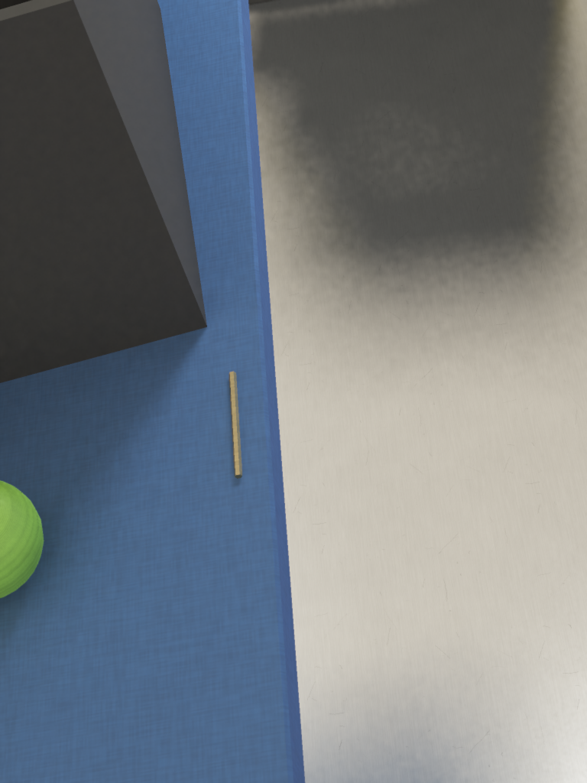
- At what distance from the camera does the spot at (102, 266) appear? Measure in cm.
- 83.0 cm
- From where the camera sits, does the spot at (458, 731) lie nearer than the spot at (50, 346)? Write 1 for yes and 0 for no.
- 0
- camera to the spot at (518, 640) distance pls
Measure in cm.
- 174.6 cm
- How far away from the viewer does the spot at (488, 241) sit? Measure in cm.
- 214.0 cm
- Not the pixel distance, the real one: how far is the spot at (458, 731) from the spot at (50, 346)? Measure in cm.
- 96.0 cm
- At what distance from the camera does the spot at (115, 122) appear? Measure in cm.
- 76.4 cm
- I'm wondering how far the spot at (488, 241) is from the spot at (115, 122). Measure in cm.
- 142.1 cm
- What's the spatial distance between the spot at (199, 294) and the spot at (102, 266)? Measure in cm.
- 6.7 cm
